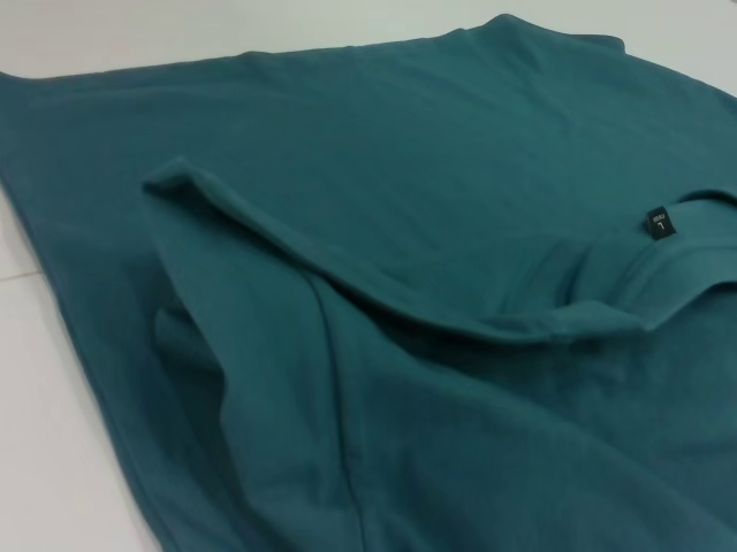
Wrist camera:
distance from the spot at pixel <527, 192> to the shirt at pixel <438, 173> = 5.3 cm.
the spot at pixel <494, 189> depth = 40.7 cm.
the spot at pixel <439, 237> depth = 36.1 cm.
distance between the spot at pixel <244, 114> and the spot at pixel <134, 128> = 6.8 cm.
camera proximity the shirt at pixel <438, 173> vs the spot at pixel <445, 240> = The spot at pixel <445, 240>.
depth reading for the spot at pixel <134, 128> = 40.2 cm.
